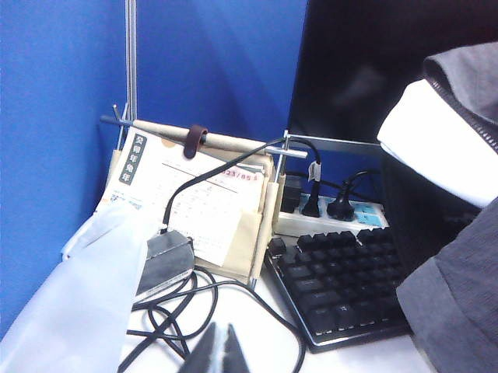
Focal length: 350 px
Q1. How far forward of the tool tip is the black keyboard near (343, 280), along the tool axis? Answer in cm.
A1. 21.5 centimetres

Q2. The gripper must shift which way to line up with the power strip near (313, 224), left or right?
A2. right

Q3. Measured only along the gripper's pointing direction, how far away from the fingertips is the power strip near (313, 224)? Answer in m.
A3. 0.345 metres

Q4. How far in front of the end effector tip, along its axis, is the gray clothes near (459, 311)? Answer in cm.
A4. 9.9 centimetres

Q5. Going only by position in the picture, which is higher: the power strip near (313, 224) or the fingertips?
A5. the power strip near (313, 224)

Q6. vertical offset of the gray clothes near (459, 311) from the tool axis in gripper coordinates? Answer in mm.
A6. 102 millimetres down

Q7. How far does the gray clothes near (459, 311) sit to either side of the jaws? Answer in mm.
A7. 140 millimetres right

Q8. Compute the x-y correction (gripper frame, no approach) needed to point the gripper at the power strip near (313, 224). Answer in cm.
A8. 8.7 centimetres right, then 20.8 centimetres down

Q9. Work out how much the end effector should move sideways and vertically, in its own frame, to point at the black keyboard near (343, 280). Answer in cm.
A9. 10.0 centimetres right, then 18.7 centimetres down

